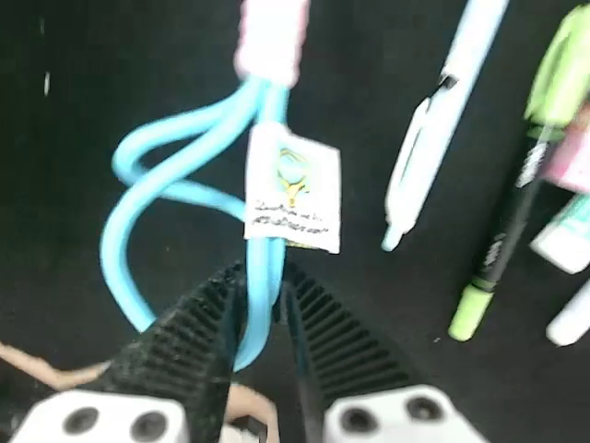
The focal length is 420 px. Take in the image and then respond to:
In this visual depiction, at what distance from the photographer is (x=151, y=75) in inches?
6.23

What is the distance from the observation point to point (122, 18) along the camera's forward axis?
0.497 ft

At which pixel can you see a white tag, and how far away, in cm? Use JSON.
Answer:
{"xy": [292, 189], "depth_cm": 11.7}

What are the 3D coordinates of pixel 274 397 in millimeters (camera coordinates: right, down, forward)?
(-8, 92, 213)

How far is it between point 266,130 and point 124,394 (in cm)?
7.2

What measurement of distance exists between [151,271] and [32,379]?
8.7 centimetres

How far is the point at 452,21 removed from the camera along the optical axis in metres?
0.15

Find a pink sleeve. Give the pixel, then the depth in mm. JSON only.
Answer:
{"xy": [269, 37], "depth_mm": 110}

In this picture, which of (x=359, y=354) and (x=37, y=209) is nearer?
(x=359, y=354)

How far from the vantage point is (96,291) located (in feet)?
0.62

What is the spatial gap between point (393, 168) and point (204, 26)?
0.298ft

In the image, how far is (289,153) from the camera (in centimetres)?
11.8

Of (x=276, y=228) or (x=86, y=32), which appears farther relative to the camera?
(x=86, y=32)

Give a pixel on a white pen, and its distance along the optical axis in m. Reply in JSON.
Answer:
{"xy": [438, 129], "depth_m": 0.159}

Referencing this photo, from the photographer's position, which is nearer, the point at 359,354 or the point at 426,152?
the point at 359,354

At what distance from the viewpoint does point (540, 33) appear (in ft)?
0.51

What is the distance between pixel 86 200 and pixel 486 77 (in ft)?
0.55

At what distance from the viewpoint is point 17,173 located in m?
0.17

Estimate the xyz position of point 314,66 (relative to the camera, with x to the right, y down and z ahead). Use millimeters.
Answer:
(9, -56, 159)

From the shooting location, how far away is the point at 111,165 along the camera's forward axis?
170 mm

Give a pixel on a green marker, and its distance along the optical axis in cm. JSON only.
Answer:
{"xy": [502, 231], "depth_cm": 17.5}
